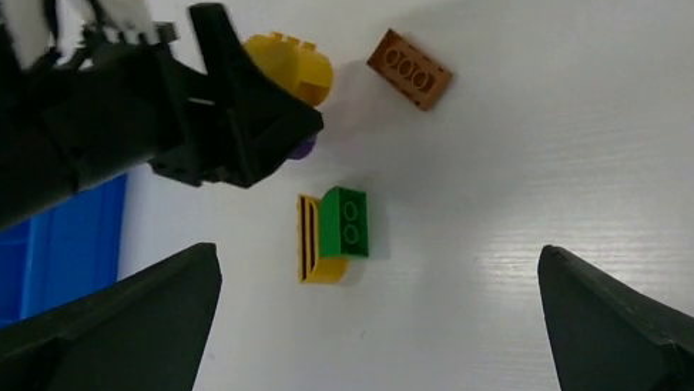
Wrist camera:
Judging by the image, how wide do you think the green brick seen at (344,206) is? Report lengths in centimetres. Reply in plain English. The physical width of the green brick seen at (344,206) comes out to 3.4 cm.
open gripper how much for the brown brick seen at (419,77)? Report lengths in centimetres. Reply in plain English. The physical width of the brown brick seen at (419,77) comes out to 3.0 cm.
So how far away from us is the green brick seen at (344,206) in this picture? Report lengths in centimetres. Reply in plain English. The green brick seen at (344,206) sits 38.2 cm from the camera.
Which lies at a shorter distance from the camera: the blue tray or the brown brick seen at (419,77)? Reply in plain English. In this photo, of the blue tray and the brown brick seen at (419,77), the one closer to the camera is the brown brick.
